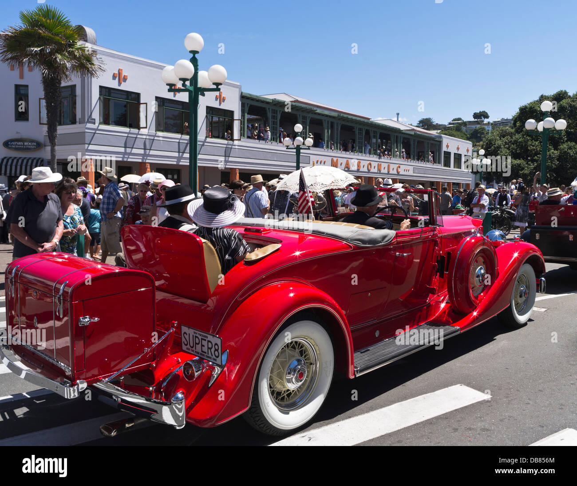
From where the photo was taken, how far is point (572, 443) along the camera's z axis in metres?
3.07

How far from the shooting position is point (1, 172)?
21.4 metres

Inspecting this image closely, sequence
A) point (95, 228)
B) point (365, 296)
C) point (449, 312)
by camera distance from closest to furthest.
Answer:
point (365, 296), point (449, 312), point (95, 228)

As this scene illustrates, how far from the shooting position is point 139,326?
9.09 ft

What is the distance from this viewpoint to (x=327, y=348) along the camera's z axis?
11.3ft

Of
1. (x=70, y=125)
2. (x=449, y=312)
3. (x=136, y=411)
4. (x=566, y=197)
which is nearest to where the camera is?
(x=136, y=411)

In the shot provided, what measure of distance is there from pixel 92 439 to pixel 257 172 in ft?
86.3

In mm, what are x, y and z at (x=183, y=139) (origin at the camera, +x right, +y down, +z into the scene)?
(-5362, -5294, 24328)

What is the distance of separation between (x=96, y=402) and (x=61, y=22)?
1699 cm

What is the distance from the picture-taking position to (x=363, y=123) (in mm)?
36812

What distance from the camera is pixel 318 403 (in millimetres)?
3395

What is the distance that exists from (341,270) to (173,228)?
1.41 meters

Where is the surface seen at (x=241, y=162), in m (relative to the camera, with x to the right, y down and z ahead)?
(-2.70, -4.62, 27.36)

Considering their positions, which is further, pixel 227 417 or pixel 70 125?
pixel 70 125

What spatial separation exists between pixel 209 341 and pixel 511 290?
3.74 metres

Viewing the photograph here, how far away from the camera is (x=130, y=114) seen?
22.2m

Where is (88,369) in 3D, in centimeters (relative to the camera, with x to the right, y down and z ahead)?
(-108, 68, 256)

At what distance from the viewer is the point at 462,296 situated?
15.5ft

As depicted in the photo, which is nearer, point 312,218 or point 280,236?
point 280,236

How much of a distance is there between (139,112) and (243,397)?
71.8 feet

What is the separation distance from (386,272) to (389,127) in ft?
122

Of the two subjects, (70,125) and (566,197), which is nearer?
(566,197)

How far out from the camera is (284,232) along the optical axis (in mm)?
3869
